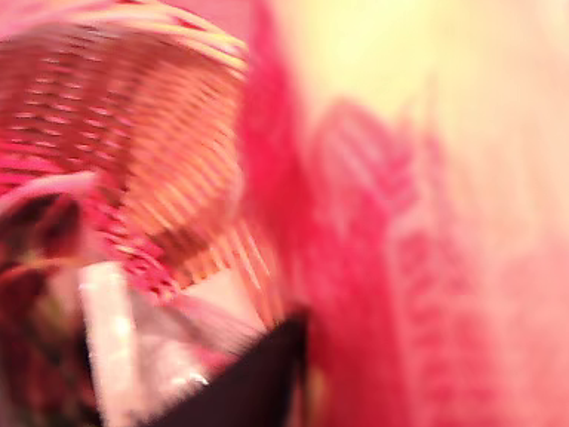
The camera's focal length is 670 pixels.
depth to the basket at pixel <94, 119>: 11.6 inches
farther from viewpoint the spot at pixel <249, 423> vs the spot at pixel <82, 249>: The spot at pixel <82, 249>
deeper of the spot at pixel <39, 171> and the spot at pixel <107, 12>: The spot at pixel <39, 171>
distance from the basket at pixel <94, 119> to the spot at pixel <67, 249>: 3.7 inches
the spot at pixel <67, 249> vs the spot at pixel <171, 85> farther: The spot at pixel <171, 85>
